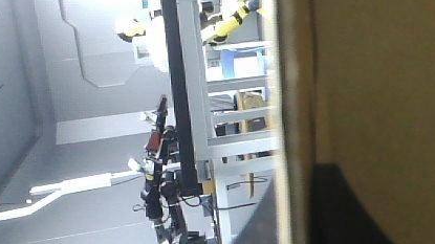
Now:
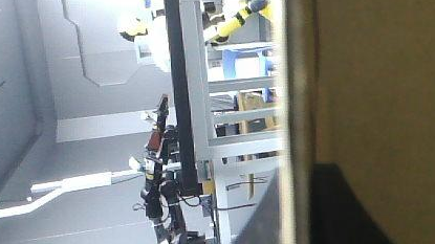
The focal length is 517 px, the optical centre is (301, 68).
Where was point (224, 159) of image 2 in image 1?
[224, 159]
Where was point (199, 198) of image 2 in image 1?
[199, 198]
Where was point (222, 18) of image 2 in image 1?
[220, 17]
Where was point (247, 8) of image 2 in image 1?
[245, 7]
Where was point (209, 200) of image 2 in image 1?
[209, 200]
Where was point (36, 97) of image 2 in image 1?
[34, 100]
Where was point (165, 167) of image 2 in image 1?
[164, 167]
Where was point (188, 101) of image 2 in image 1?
[186, 101]
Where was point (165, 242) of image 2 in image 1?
[165, 242]
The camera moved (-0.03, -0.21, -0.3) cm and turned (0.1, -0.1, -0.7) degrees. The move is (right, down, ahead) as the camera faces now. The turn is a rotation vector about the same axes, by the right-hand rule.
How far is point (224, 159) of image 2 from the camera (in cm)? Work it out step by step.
Match in image 1: (224, 159)
Lens distortion: small
Without the rotation = (224, 159) rotated by (-0.1, 0.1, 0.7) degrees = (224, 159)
Shift in x = 224 - 224 = 0 px, too small to triangulate
Depth ~ 198.4 cm
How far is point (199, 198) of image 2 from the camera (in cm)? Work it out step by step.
Match in image 1: (199, 198)
Lens distortion: small
Without the rotation = (199, 198) rotated by (-0.1, 0.1, 0.7) degrees = (198, 198)
Shift in x = 198 - 199 = -1 px, too small to triangulate
Depth ~ 228.5 cm
